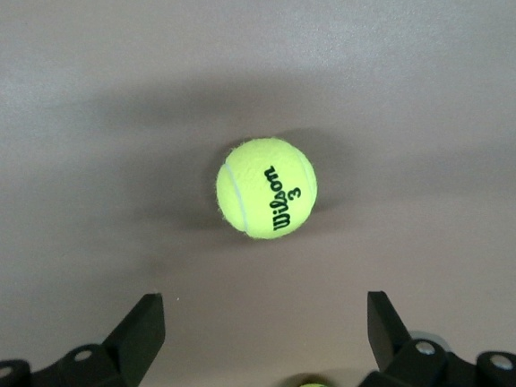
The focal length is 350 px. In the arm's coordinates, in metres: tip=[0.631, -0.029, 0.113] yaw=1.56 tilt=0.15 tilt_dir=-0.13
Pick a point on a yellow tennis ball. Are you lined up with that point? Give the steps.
Yellow tennis ball: at (265, 178)
Spot straight below the gripper: (272, 239)
Offset right in the picture: about -0.003 m
Offset up in the picture: about 0.043 m
Picture right, in the arm's axes = (cos(yaw), sin(yaw)) = (cos(1.56), sin(1.56)) = (0.011, 1.000)
Picture up, in the arm's axes = (-sin(yaw), cos(yaw)) = (-1.000, 0.011)
Move = offset right * picture right + offset up * picture up = -0.003 * (0.011, 1.000) + 0.043 * (-1.000, 0.011) = (-0.043, -0.003) m
Target = tip + move = (0.631, -0.029) + (-0.043, -0.003) = (0.588, -0.032) m
Length of the move = sqrt((-0.043)^2 + (-0.003)^2) = 0.043 m
Lined up (within 0.02 m)? 0.043 >= 0.02, so no
